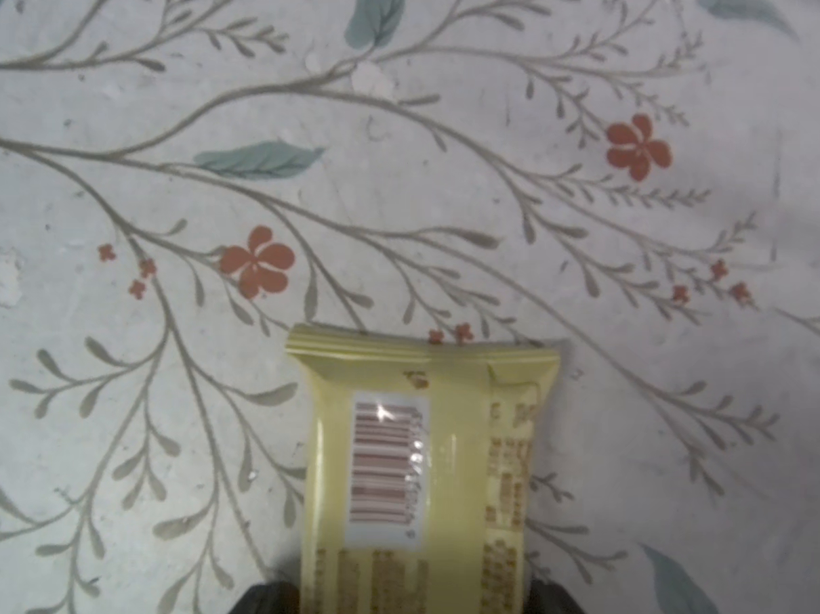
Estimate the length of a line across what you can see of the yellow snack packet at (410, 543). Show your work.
Actual span ≈ 4.4 cm
Edges: (304, 534), (523, 554)
Span in the image = √((523 - 304)² + (554 - 534)²) = 220 px
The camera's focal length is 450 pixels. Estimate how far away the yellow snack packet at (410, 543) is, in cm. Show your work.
Depth = focal length · actual span / span in the image = 450 · 4.4 / 220 = 9.0 cm
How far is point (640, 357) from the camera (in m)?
0.101
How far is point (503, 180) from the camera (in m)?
0.103
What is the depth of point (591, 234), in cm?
10.3
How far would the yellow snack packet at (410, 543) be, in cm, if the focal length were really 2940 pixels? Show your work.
Depth = focal length · actual span / span in the image = 2940 · 4.4 / 220 = 58.8 cm
